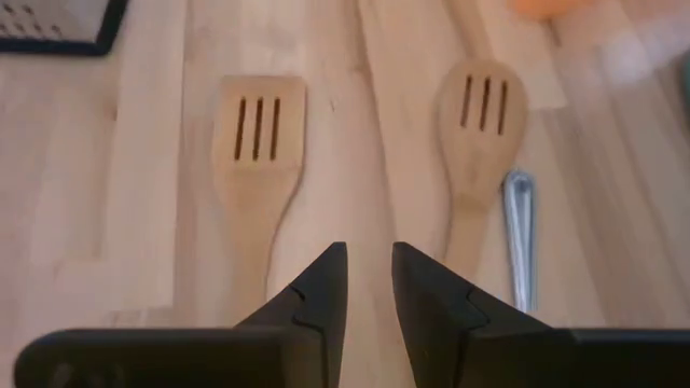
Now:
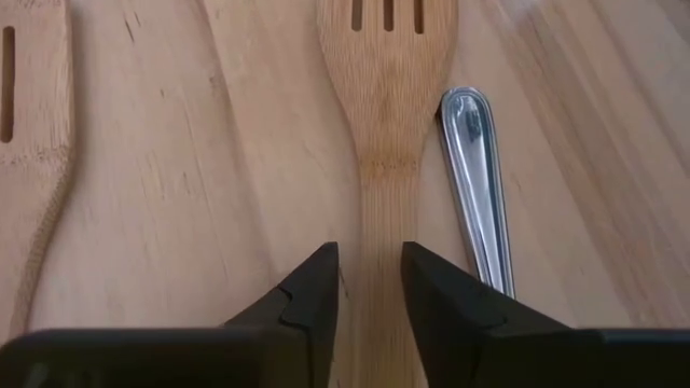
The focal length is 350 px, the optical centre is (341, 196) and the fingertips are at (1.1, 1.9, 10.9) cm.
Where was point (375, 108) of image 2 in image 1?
[466, 172]
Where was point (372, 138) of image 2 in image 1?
[462, 189]
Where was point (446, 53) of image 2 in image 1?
[514, 149]
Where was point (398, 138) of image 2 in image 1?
[478, 193]
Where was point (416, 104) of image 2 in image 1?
[491, 176]
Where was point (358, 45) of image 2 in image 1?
[462, 136]
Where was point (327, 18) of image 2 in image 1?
[445, 118]
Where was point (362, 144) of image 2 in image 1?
[456, 192]
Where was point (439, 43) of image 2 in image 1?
[510, 143]
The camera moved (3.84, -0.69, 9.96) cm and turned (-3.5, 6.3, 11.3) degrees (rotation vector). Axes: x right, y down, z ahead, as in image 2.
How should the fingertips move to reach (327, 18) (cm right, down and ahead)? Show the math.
Same point in image 1: (445, 118)
Lens distortion: small
Without the rotation = (445, 118) rotated by (3.5, -6.3, -11.3) degrees = (387, 82)
Disparity in y = 82 - 18 = 64 px
Pixels from centre = 82 - 196 = -114 px
Depth = (focal length * move down - pixels from centre * move ahead) / disparity = (350 * (-0.69) - (-114) * 9.96) / 64 = (-241.5 - (-1135.44)) / 64 = 893.94 / 64 = 14.0 cm
Right of the camera = (x - centre x) * depth / focal length = (327 - 341) * 14.0 / 350 = -0.6 cm
Down from the camera = (y - centre y) * depth / focal length = (18 - 196) * 14.0 / 350 = -7.1 cm
From the fingertips = (right, down, depth) - fingertips = (-0.6, -7.1, 14.0) - (1.1, 1.9, 10.9) = (-1.7, -9.0, 3.1) cm
Between the fingers? no
